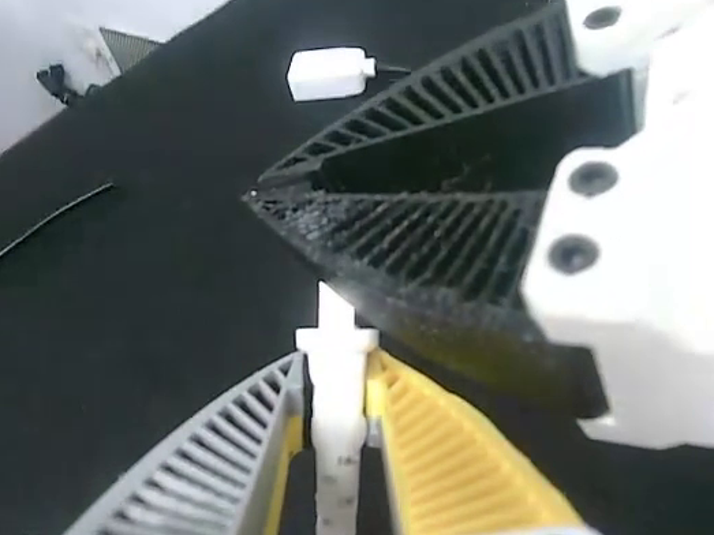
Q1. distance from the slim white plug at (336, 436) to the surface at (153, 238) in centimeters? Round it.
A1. 29cm.

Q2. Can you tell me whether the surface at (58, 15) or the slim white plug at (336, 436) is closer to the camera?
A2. The slim white plug at (336, 436).

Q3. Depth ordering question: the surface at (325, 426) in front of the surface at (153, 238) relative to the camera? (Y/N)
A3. Y.

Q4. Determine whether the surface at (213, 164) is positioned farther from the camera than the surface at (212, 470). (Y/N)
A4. Y.

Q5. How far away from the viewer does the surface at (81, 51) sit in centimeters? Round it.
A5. 141cm.

